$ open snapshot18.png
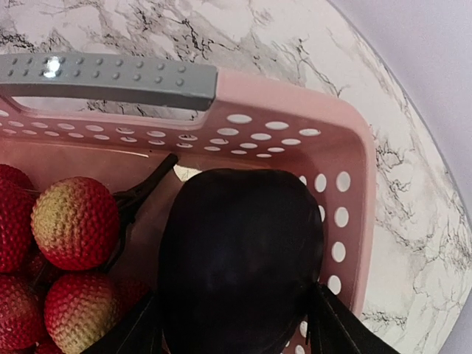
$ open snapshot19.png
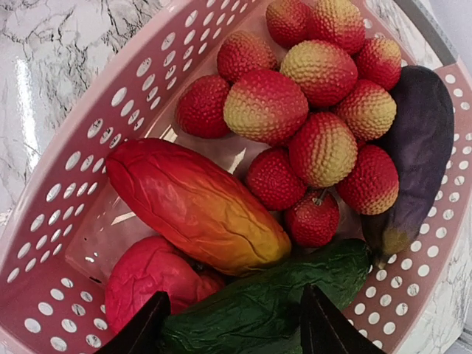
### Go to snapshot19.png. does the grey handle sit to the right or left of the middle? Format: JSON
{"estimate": "right"}

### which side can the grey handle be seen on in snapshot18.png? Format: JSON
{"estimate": "left"}

